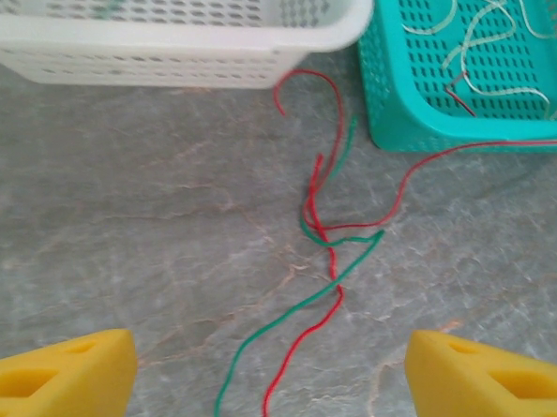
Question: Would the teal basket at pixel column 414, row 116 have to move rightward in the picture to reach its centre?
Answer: No.

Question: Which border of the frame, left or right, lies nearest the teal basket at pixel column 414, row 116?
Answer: Right.

